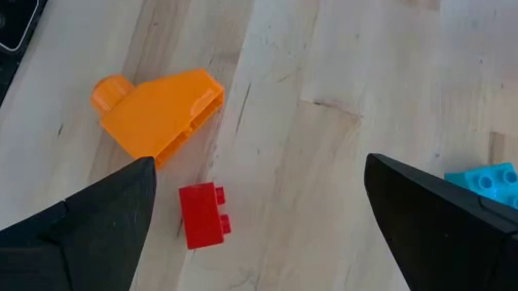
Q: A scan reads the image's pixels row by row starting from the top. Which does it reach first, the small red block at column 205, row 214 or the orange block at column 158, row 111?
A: the orange block
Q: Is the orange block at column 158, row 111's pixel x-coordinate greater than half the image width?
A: no
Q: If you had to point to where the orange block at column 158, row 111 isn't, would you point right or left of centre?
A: right
